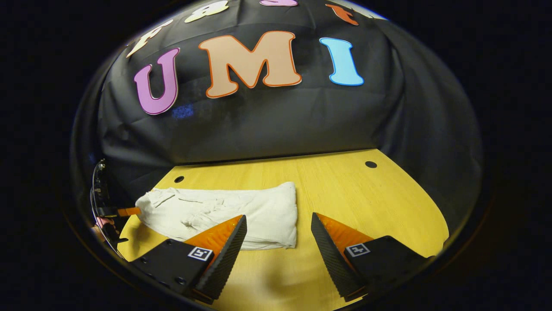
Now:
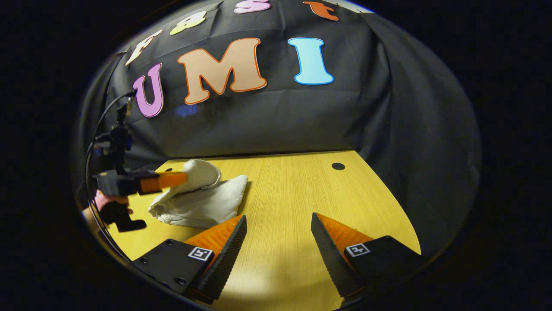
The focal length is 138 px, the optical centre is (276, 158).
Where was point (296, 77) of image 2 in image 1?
[331, 77]
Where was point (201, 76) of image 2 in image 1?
[228, 65]
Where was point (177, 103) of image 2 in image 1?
[195, 97]
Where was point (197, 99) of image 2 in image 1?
[222, 93]
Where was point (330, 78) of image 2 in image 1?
[361, 80]
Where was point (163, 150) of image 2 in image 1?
[169, 155]
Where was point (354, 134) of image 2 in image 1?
[379, 134]
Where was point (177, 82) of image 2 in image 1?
[196, 71]
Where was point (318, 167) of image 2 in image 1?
[352, 166]
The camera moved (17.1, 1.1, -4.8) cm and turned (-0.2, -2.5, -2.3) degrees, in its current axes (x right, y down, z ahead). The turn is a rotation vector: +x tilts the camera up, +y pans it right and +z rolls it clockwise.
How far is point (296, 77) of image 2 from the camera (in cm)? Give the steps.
Match in image 1: (331, 77)
Lens distortion: too large to triangulate
Depth by eye ≈ 46.2 cm
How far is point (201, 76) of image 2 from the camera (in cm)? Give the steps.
Match in image 1: (228, 65)
Lens distortion: too large to triangulate
Depth by eye ≈ 42.4 cm
